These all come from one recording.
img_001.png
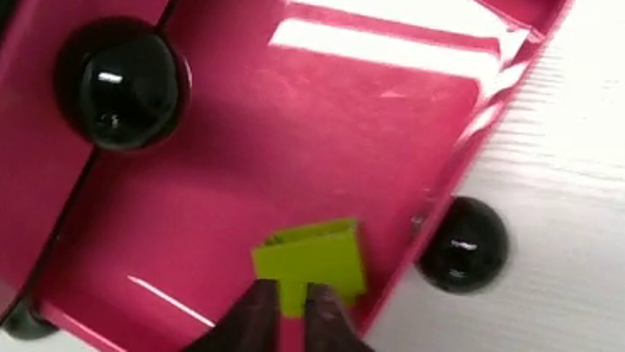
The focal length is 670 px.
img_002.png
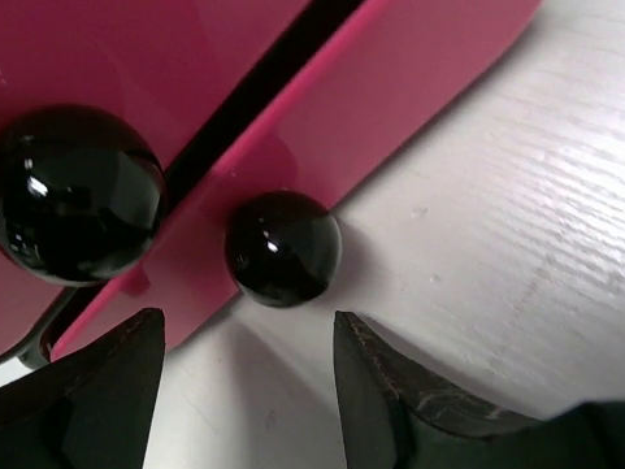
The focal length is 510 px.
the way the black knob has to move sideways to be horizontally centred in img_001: left.
